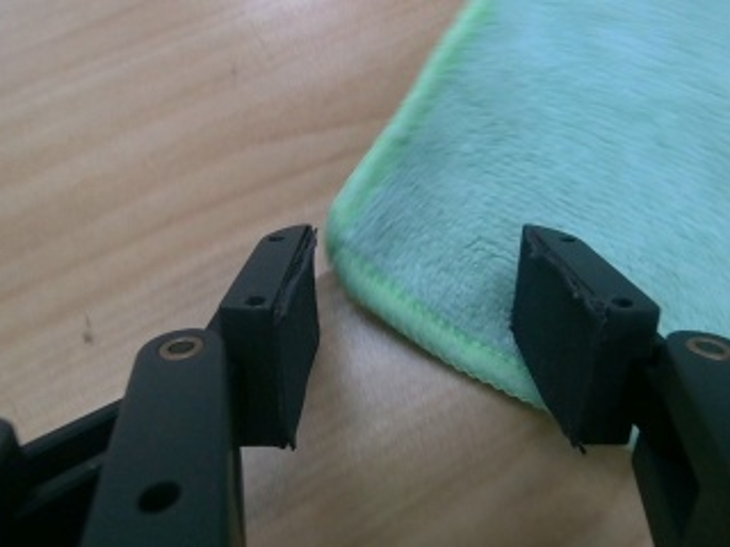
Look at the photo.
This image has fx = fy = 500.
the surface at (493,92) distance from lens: 4.7 in
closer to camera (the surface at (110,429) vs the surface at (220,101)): The surface at (110,429)
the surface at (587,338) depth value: 2.8 in
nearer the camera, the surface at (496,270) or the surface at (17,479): The surface at (17,479)
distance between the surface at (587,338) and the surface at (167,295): 3.6 in
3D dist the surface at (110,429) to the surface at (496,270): 2.9 in
